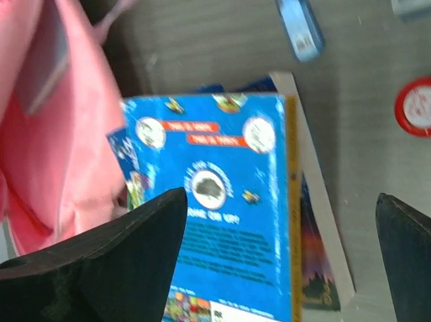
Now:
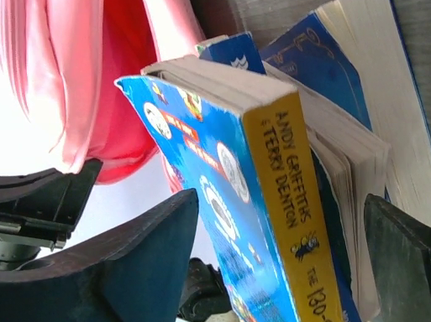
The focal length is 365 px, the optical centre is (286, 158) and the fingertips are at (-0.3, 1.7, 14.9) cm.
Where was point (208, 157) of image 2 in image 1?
[225, 138]
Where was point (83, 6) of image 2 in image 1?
[11, 57]
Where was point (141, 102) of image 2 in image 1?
[139, 118]
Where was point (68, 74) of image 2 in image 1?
out of view
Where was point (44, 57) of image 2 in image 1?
out of view
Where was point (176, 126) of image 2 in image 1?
[182, 129]
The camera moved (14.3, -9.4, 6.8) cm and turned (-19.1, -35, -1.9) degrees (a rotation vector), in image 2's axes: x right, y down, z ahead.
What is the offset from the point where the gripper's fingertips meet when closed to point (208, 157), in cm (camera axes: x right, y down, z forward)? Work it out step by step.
Same point in image 1: (225, 138)
Lens distortion: small
With the camera's turn undone = (225, 138) rotated by (19.1, 35, 1.9) degrees = (471, -2)
Shift in x = 471 - 208 = 263 px
Pixels from centre = 471 - 286 = 185 px
Depth = (focal length * move right - pixels from centre * move ahead) / shift = (365 * 14.3 - 185 * 6.8) / 263 = (5219.5 - 1258) / 263 = 3961.5 / 263 = 15.1 cm
Right of the camera = (x - centre x) * depth / focal length = (208 - 286) * 15.1 / 365 = -3.2 cm
Down from the camera = (y - centre y) * depth / focal length = (157 - 158) * 15.1 / 365 = 0.0 cm
From the fingertips = (right, down, depth) - fingertips = (-3.2, 0.0, 15.1) - (-0.3, 1.7, 14.9) = (-2.9, -1.7, 0.2) cm
Between the fingers? maybe
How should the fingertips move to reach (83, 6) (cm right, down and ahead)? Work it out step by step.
Same point in image 1: (11, 57)
Lens distortion: small
With the camera's turn undone = (11, 57) rotated by (19.1, 35, 1.9) degrees = (263, -60)
Shift in x = 263 - 83 = 180 px
Pixels from centre = 263 - 286 = -23 px
Depth = (focal length * move right - pixels from centre * move ahead) / shift = (365 * 14.3 - (-23) * 6.8) / 180 = (5219.5 - (-156.4)) / 180 = 5375.9 / 180 = 29.9 cm
Right of the camera ≈ -16.8 cm
Down from the camera ≈ -12.6 cm
From the fingertips = (right, down, depth) - fingertips = (-16.8, -12.6, 29.9) - (-0.3, 1.7, 14.9) = (-16.5, -14.3, 15.0) cm
Between the fingers? no
